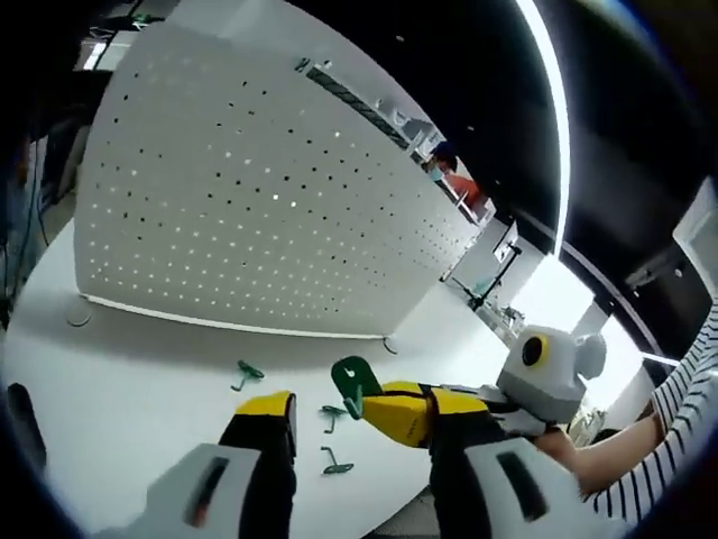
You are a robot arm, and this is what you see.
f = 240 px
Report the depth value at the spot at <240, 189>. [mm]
Its depth is about 233 millimetres.
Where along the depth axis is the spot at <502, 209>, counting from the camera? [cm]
About 455.0 centimetres.
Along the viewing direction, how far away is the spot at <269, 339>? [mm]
The spot at <269, 339> sits about 390 millimetres away.
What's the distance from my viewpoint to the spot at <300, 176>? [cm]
I'd estimate 26.1 centimetres.
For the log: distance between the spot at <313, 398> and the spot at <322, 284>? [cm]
I'd say 18.9 centimetres.
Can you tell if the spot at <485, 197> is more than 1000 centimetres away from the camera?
No.
